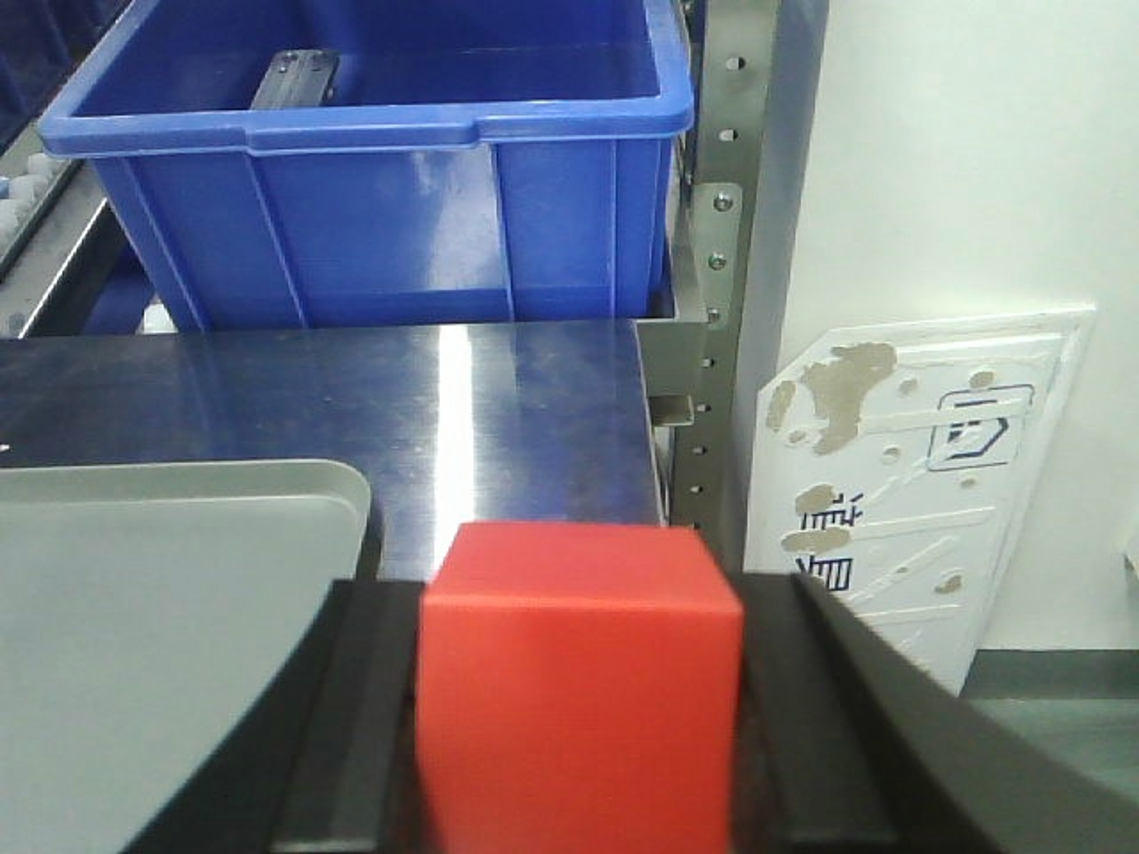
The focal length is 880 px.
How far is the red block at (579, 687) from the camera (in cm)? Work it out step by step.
Physical size ~ 3.2 cm
Edge pixels: (417, 687), (741, 687)
Apparent size = 741 - 417 = 324 px
Depth = focal length * physical size / apparent size = 880 * 3.2 / 324 = 8.7 cm
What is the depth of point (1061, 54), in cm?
69.1
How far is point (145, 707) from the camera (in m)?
0.35
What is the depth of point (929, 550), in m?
1.00
